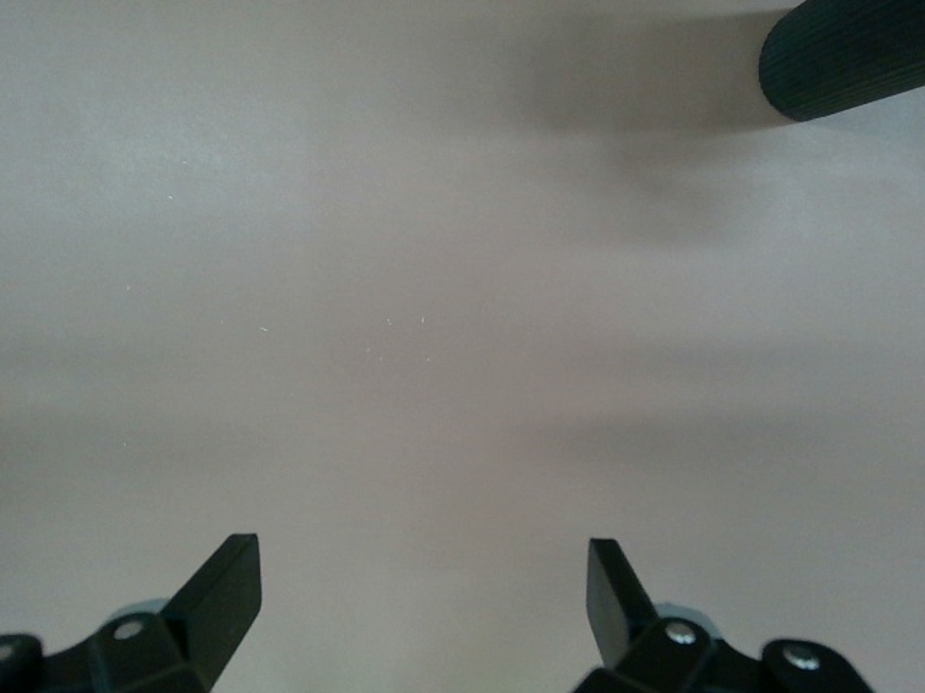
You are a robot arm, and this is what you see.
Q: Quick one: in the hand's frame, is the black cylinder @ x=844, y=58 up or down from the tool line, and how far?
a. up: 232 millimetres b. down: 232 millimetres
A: a. up: 232 millimetres
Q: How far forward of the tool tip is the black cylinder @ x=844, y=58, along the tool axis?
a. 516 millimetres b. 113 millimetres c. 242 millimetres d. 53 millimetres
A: c. 242 millimetres
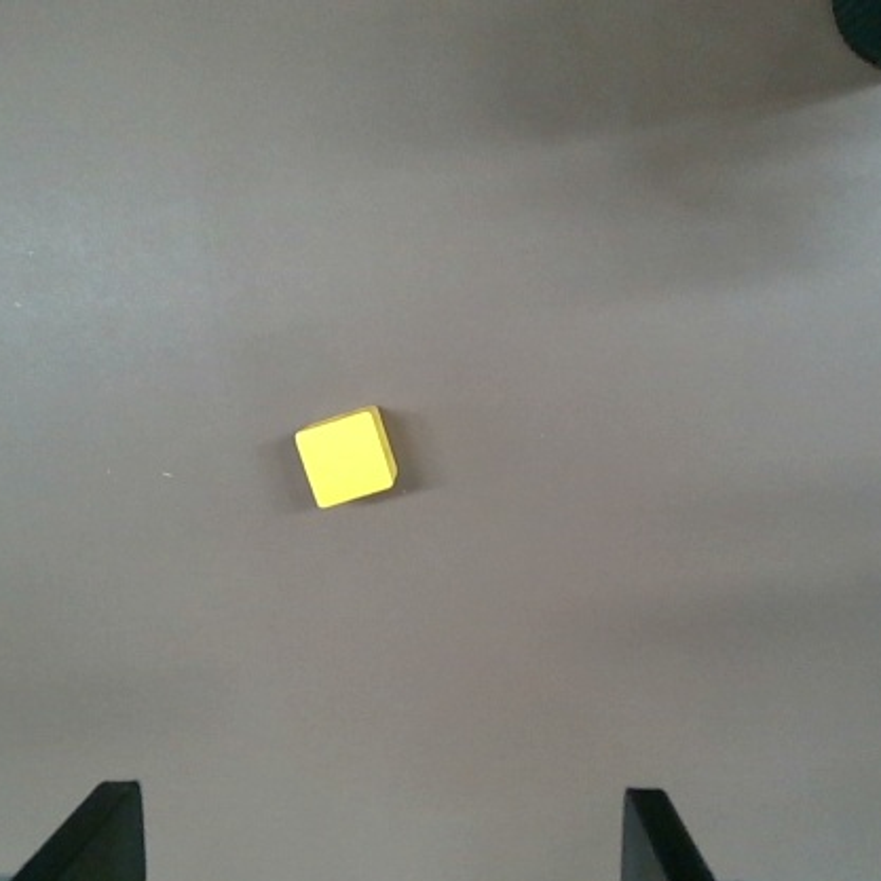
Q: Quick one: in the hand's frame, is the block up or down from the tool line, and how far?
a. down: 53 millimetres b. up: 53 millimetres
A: b. up: 53 millimetres
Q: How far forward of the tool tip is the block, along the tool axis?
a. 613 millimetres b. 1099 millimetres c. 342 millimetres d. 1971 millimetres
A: c. 342 millimetres
